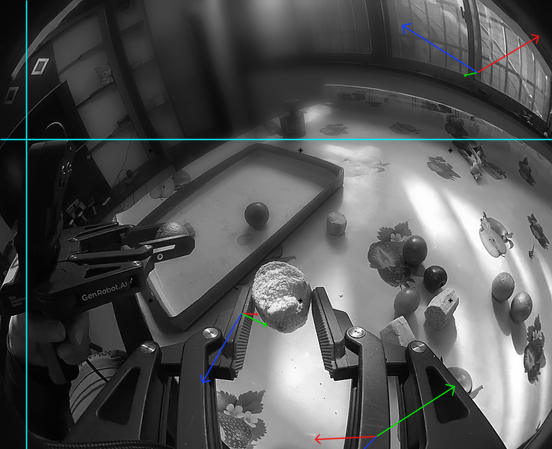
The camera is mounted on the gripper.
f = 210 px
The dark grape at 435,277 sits 17.0cm from the camera.
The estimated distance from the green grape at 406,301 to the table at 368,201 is 16.0cm.
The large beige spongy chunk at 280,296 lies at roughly 10.8cm from the camera.
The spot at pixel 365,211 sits 26.9cm from the camera.
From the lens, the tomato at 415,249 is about 19.2cm away.
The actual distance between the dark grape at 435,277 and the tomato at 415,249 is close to 3.7cm.
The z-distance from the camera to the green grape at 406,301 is 16.3cm.
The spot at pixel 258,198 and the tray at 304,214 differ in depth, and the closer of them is the tray at 304,214.
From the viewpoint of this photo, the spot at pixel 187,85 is 146.7cm away.
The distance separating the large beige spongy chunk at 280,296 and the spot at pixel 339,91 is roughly 62.5cm.
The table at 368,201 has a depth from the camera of 28.0cm.
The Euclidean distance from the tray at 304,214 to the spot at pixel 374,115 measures 48.8cm.
